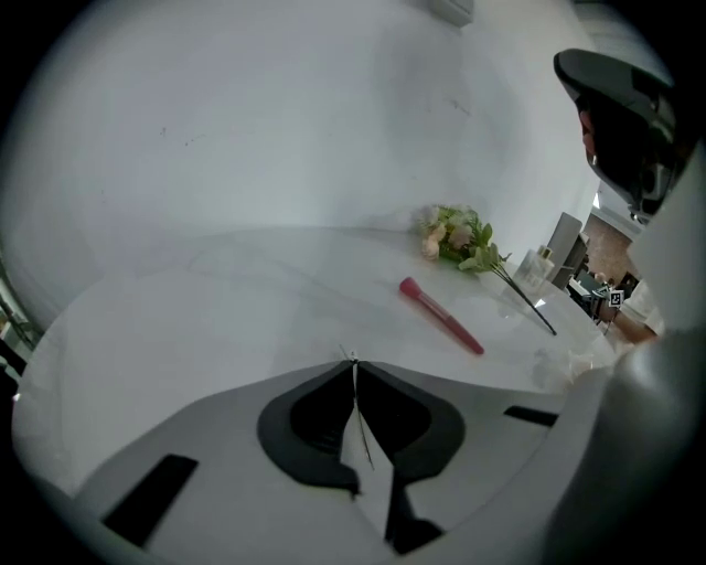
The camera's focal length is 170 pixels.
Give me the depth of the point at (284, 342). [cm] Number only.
13.0
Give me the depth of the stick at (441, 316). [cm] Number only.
17.0
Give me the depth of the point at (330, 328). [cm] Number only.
14.8
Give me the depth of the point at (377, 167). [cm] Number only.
28.2
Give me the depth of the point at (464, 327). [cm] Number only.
16.8
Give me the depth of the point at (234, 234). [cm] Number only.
27.3
